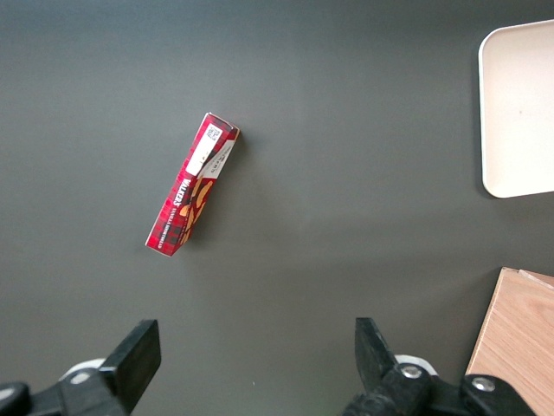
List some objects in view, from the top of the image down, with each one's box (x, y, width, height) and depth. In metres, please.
- white plastic tray: [479, 20, 75, 178], 0.524 m
- red Walkers cookie box: [145, 113, 95, 143], 0.438 m

